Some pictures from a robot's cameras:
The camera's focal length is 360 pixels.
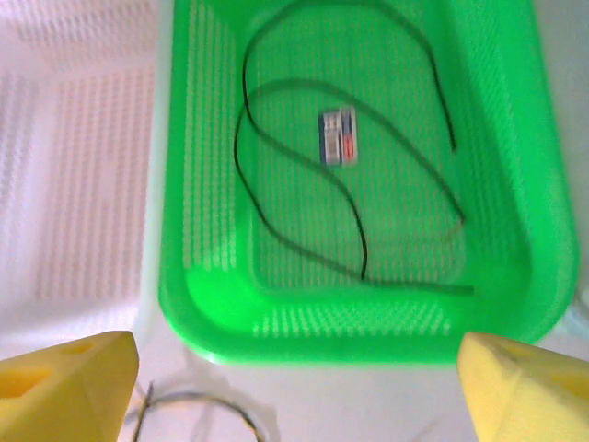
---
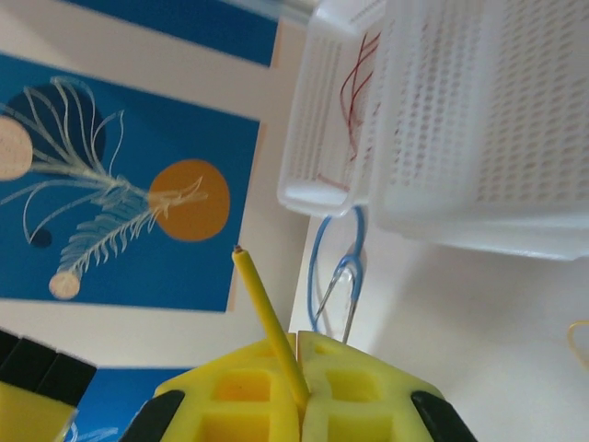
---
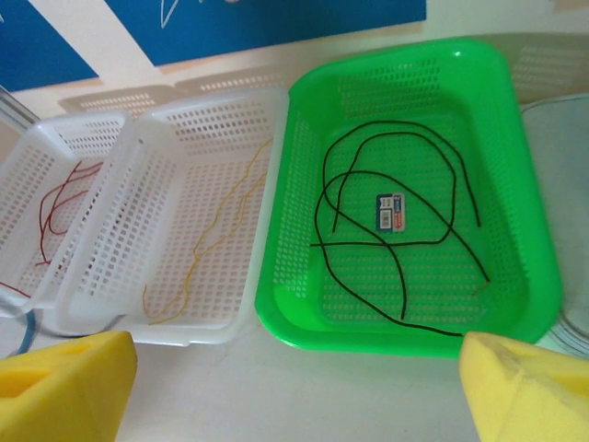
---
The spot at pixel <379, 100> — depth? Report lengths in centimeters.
51.2 cm
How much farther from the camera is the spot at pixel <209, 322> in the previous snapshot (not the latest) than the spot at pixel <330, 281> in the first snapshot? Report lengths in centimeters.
44.4 cm
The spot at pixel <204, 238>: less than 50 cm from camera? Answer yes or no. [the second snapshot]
No
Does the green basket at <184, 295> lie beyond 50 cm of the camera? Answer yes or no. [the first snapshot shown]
No
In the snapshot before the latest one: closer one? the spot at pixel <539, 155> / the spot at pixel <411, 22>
The spot at pixel <539, 155>
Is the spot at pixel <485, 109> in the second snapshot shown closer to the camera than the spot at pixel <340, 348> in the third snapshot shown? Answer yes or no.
No
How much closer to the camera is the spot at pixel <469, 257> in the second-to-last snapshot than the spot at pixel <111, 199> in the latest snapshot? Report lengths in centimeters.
13.1 cm
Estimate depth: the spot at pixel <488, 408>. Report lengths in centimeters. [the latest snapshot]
8.2 cm
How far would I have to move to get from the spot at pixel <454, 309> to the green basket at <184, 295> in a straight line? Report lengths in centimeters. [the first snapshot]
18.8 cm
